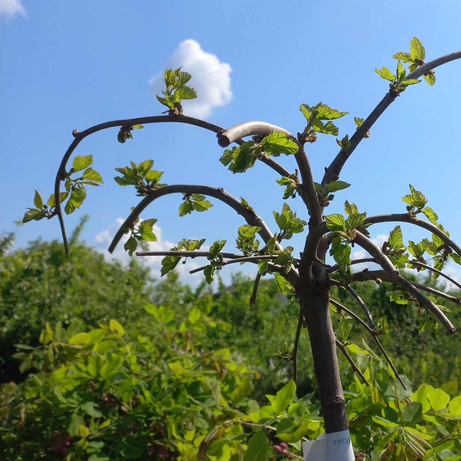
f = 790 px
In this picture, how far from the camera is the white label tag at pixel 327,451? Answer: about 81.3 centimeters
Estimate the real-world distance between the white label tag at pixel 327,451 and the drooping branch at pixel 428,68. Answer: about 41.7 centimeters
